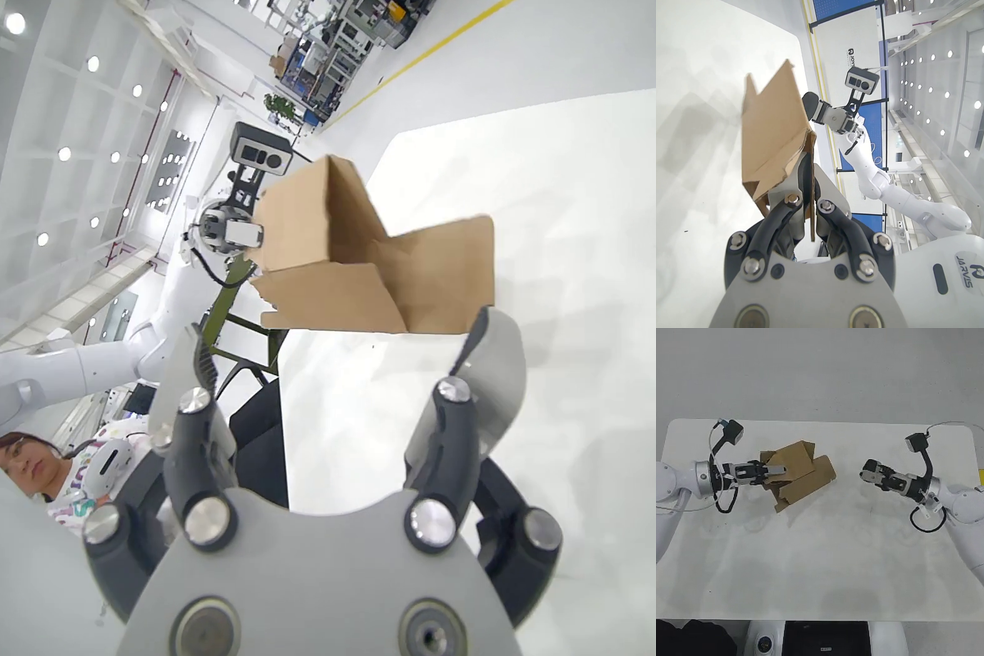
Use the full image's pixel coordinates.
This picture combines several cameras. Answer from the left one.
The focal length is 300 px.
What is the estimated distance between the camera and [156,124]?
15.658 ft

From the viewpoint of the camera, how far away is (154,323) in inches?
21.94

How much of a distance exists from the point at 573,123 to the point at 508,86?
1.175m

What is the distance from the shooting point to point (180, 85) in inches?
175.12

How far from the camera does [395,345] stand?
0.360 m

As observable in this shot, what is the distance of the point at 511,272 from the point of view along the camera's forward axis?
0.243 meters

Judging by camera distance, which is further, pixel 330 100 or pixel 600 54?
pixel 330 100

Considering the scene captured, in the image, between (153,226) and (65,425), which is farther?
(153,226)

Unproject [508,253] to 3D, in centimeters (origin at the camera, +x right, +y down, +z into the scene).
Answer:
(16.2, -6.8, 25.1)

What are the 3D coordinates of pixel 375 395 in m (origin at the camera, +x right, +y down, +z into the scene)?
(0.058, 0.079, 0.360)

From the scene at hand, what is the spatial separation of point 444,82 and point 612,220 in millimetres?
1730

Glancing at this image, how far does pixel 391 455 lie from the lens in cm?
30.3

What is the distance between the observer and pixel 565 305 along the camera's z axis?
0.193 m

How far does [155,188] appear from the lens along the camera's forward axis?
520.7 centimetres

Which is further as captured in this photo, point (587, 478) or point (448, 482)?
point (587, 478)

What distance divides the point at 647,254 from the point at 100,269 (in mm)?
6791

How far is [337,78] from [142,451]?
134.04 inches
